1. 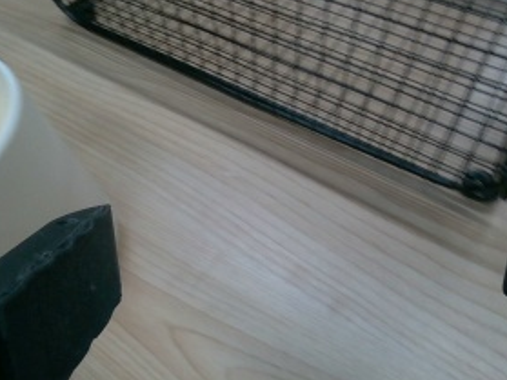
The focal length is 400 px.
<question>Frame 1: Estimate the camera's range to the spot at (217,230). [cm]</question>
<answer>Relative to the camera, the spot at (217,230) sits at a depth of 19.8 cm.</answer>
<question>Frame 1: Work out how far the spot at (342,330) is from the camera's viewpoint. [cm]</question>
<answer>The spot at (342,330) lies at roughly 16.7 cm from the camera.</answer>
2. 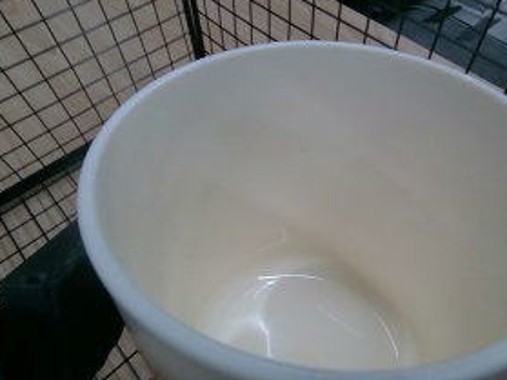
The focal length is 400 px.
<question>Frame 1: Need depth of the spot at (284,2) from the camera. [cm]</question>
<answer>The photo places the spot at (284,2) at a depth of 29.8 cm.</answer>
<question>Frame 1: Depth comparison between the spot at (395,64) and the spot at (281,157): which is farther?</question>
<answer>Ranking the spot at (395,64) and the spot at (281,157) by depth, the farther comes out as the spot at (395,64).</answer>
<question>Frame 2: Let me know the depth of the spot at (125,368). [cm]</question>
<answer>Judging by eye, the spot at (125,368) is 16.3 cm from the camera.</answer>
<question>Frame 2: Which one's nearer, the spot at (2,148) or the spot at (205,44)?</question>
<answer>Between the spot at (2,148) and the spot at (205,44), the lens is nearest to the spot at (2,148).</answer>
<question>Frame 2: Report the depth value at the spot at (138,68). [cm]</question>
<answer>The spot at (138,68) has a depth from the camera of 28.4 cm.</answer>
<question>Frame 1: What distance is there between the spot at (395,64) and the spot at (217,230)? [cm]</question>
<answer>The spot at (217,230) lies at a distance from the spot at (395,64) of about 16.1 cm.</answer>
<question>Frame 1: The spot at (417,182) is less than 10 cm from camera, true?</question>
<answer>Nope</answer>
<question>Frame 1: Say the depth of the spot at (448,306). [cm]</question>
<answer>From where the picture was taken, the spot at (448,306) is about 16.8 cm away.</answer>
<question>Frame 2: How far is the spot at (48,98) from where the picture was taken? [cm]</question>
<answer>The depth of the spot at (48,98) is 26.9 cm.</answer>
